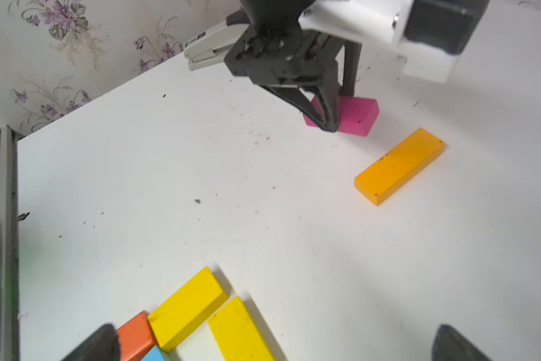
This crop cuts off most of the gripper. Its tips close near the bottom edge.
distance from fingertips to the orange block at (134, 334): 0.207 meters.
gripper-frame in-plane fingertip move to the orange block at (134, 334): Left 0.110 meters, then down 0.140 meters.
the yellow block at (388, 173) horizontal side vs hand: Right.
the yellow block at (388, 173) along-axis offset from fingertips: 0.200 meters.
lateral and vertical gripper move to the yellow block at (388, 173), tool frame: Right 0.112 meters, then down 0.053 meters.
